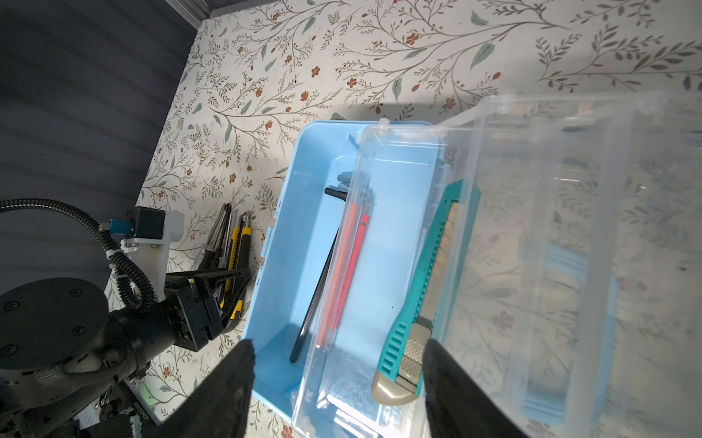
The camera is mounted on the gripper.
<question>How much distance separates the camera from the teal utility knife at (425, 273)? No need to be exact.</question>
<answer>0.17 m</answer>
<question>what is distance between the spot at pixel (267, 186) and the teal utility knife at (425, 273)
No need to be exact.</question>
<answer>0.28 m</answer>
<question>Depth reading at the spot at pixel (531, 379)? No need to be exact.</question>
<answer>0.20 m</answer>
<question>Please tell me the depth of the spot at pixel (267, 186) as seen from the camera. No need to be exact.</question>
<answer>0.38 m</answer>
